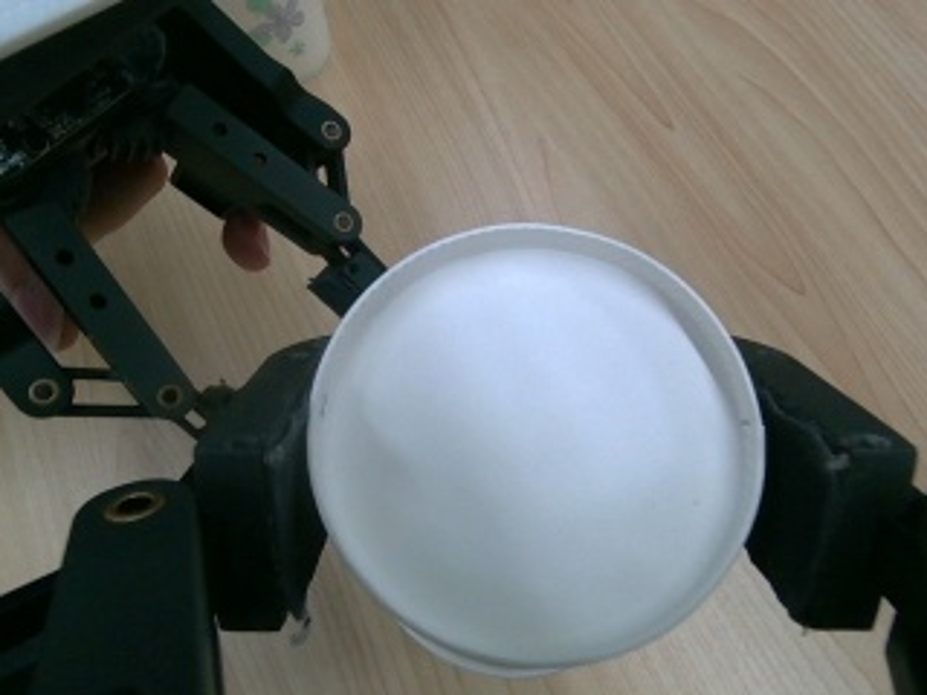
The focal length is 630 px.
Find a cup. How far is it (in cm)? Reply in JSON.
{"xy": [537, 421], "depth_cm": 7.7}
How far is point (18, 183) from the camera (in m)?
0.12
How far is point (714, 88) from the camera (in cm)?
30.6
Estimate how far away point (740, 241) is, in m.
0.28
